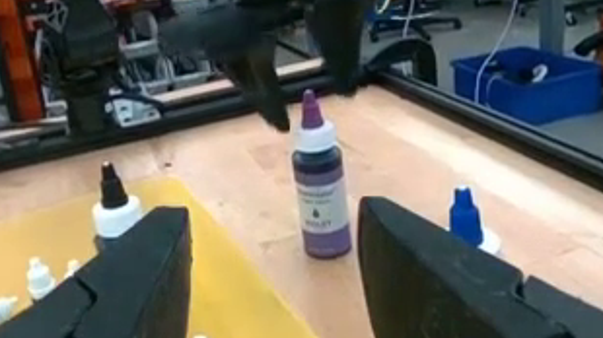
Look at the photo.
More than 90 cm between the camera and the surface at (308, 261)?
No
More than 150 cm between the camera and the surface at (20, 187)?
No
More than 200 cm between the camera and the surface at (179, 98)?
No
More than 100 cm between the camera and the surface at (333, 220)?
No
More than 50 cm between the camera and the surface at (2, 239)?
No
